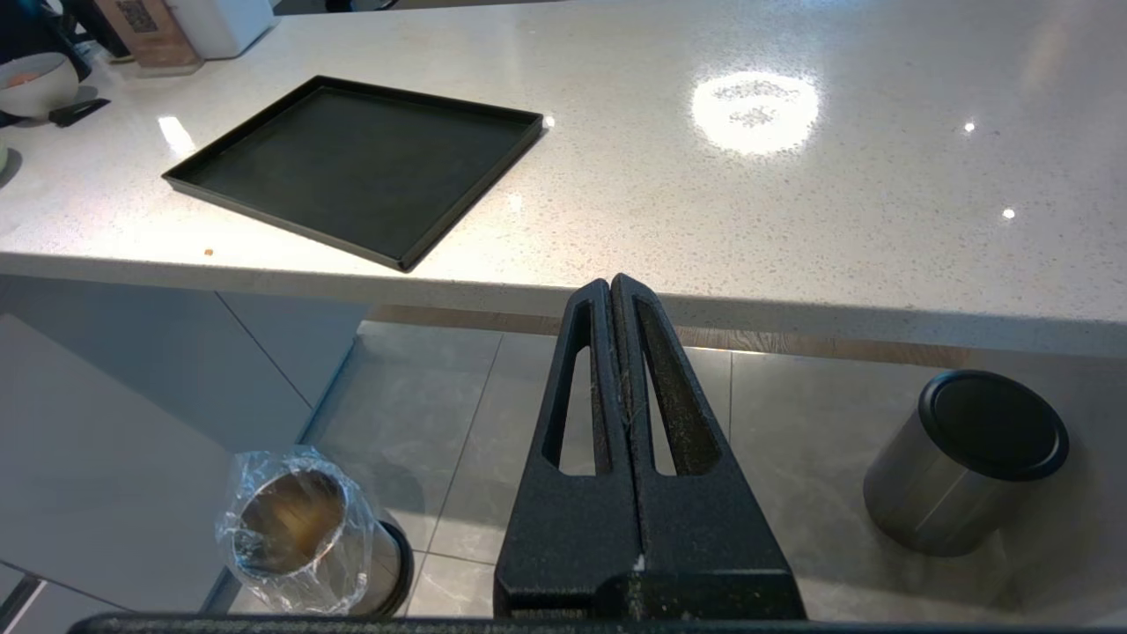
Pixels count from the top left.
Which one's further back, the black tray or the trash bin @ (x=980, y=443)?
the trash bin
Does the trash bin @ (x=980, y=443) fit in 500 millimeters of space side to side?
yes
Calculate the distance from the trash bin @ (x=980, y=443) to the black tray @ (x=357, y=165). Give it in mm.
948 millimeters
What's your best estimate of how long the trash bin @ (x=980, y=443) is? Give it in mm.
349 millimeters
